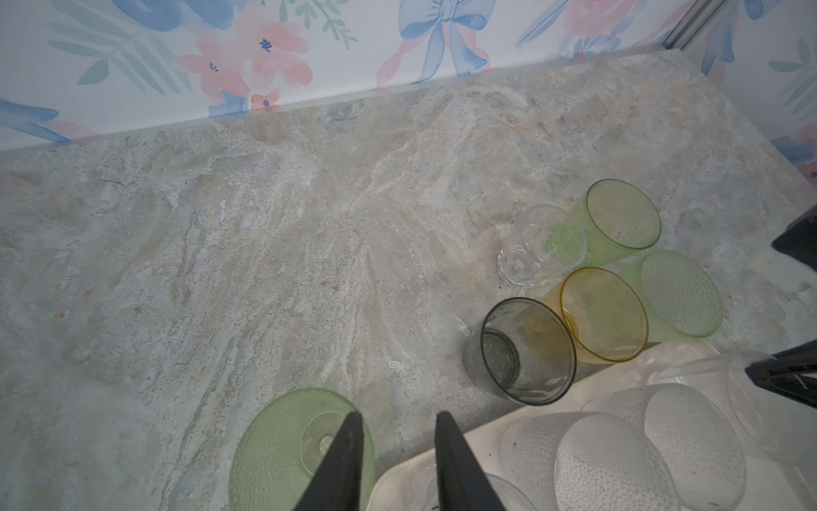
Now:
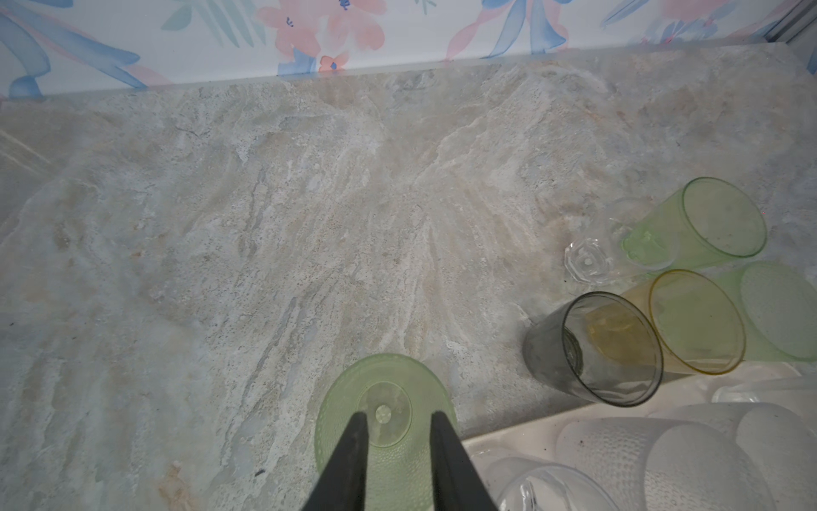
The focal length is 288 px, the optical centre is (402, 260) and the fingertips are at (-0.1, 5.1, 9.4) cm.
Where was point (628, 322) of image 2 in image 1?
[548, 322]
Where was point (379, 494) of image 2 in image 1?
out of view
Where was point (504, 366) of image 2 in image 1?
[446, 378]
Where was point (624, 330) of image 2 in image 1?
[546, 330]
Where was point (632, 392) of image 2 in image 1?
[553, 389]
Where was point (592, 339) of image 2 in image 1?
[526, 340]
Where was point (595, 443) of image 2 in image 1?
[523, 443]
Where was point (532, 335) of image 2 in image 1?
[467, 344]
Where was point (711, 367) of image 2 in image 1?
[622, 354]
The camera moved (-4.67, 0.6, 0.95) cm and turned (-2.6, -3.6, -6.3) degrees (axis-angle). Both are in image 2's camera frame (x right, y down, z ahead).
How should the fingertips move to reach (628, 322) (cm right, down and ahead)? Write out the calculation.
In image 1: (548, 322)
Lens distortion: small
Without the rotation = (548, 322) rotated by (2.6, 3.6, 6.3) degrees = (563, 327)
Parallax in x = 563 - 628 = -65 px
Pixels from centre = 563 - 402 = 161 px
Depth = (focal length * move right - pixels from centre * move ahead) / parallax = (288 * (-4.67) - 161 * 0.95) / (-65) = (-1344.96 - 152.95) / (-65) = -1497.91 / (-65) = 23.0 cm
Right of the camera: about 18.1 cm
Down from the camera: about 4.6 cm
From the fingertips = (right, down, depth) - fingertips = (18.1, 4.6, 23.0) - (-0.1, 5.1, 9.4) = (18.2, -0.5, 13.6) cm
Would closing now pinch that exact spot? no
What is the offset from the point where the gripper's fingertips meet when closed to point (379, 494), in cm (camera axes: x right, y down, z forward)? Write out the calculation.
In image 1: out of view, so can't triangulate
Estimated depth: about 14.7 cm
Right of the camera: about -1.2 cm
Down from the camera: about 11.1 cm
From the fingertips = (right, down, depth) - fingertips = (-1.2, 11.1, 14.7) - (-0.1, 5.1, 9.4) = (-1.1, 6.0, 5.3) cm
Would closing now pinch that exact spot? no
